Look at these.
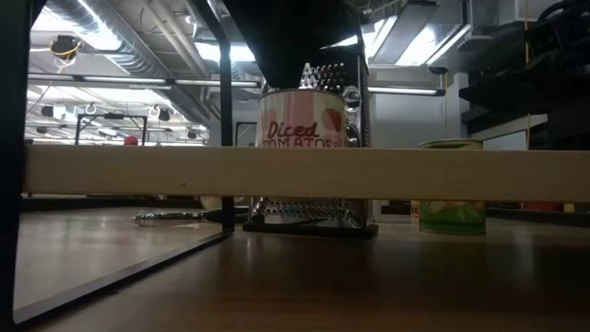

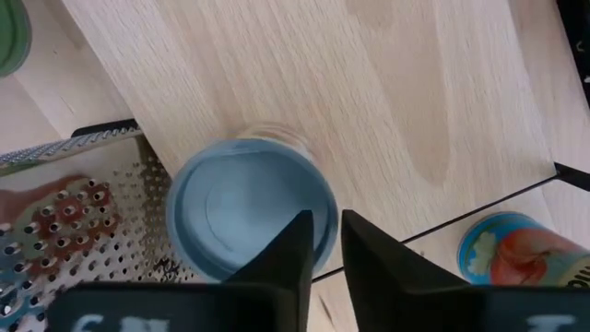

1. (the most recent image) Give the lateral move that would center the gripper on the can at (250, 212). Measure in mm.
Left: 28 millimetres
